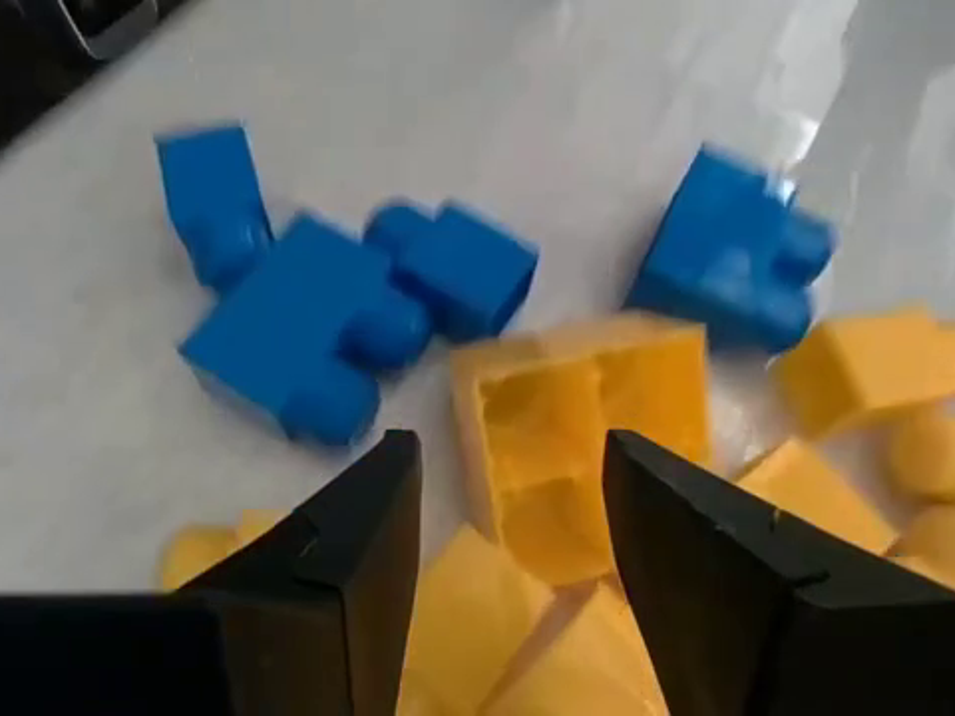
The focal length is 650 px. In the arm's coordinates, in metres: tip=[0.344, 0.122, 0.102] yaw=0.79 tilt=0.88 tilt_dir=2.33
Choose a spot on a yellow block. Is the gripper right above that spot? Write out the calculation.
Yellow block: pixel (554, 386)
Going straight down, the gripper lands at: (475, 559)
Gap right in the picture ~ 0.020 m
Gap up in the picture ~ 0.041 m
Picture right, in the arm's axes = (cos(yaw), sin(yaw)) = (cos(0.79), sin(0.79)) = (0.704, 0.710)
Picture up, in the arm's axes = (-sin(yaw), cos(yaw)) = (-0.710, 0.704)
Move = gap right * picture right + gap up * picture up = 0.020 * (0.704, 0.710) + 0.041 * (-0.710, 0.704) = (-0.015, 0.043) m
Target = tip + move = (0.344, 0.122) + (-0.015, 0.043) = (0.329, 0.165) m
Length of the move = sqrt((-0.015)**2 + 0.043**2) = 0.046 m
Lined up (within 0.02 m)? 0.046 >= 0.02, so no
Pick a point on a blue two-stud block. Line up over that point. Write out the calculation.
Blue two-stud block: pixel (464, 265)
Going straight down, the gripper lands at: (475, 559)
Gap right in the picture ~ -0.002 m
Gap up in the picture ~ 0.095 m
Picture right, in the arm's axes = (cos(yaw), sin(yaw)) = (cos(0.79), sin(0.79)) = (0.704, 0.710)
Picture up, in the arm's axes = (-sin(yaw), cos(yaw)) = (-0.710, 0.704)
Move = gap right * picture right + gap up * picture up = -0.002 * (0.704, 0.710) + 0.095 * (-0.710, 0.704) = (-0.069, 0.065) m
Target = tip + move = (0.344, 0.122) + (-0.069, 0.065) = (0.275, 0.187) m
Length of the move = sqrt((-0.069)**2 + 0.065**2) = 0.095 m
Already lined up (within 0.02 m)? 0.095 >= 0.02, so no
